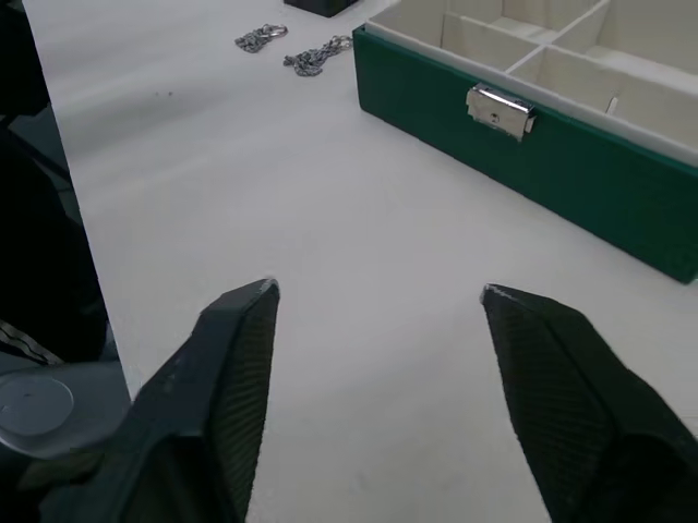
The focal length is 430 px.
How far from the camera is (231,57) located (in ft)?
1.234

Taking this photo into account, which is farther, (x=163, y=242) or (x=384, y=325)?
(x=163, y=242)

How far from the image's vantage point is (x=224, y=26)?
41.5 centimetres

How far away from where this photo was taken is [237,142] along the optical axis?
0.983ft

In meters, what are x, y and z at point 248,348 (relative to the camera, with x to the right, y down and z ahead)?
(-0.017, 0.015, 0.074)

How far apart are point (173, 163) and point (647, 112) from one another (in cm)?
30.0

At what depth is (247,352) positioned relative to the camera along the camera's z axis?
7.3cm

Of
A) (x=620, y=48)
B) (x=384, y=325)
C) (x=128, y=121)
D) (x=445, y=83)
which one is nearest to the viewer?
(x=384, y=325)

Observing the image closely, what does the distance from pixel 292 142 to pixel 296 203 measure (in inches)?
2.33

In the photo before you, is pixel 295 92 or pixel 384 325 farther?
pixel 295 92

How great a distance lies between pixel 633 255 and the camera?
209 millimetres

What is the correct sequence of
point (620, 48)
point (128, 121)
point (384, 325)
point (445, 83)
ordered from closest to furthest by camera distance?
1. point (384, 325)
2. point (445, 83)
3. point (620, 48)
4. point (128, 121)

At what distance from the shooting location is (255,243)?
0.242 metres

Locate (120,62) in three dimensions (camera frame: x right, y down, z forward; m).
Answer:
(-0.216, -0.187, 0.397)

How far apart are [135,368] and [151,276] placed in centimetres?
5.6

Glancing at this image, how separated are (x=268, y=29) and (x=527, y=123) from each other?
0.951 feet

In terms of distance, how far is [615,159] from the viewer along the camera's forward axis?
190 millimetres

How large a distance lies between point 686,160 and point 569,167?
47 mm

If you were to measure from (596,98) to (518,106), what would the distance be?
0.085 metres

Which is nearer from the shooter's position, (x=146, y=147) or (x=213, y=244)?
(x=213, y=244)

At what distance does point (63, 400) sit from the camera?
0.339 m

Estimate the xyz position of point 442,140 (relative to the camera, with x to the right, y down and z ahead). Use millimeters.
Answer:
(58, -74, 262)

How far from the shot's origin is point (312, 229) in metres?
0.242
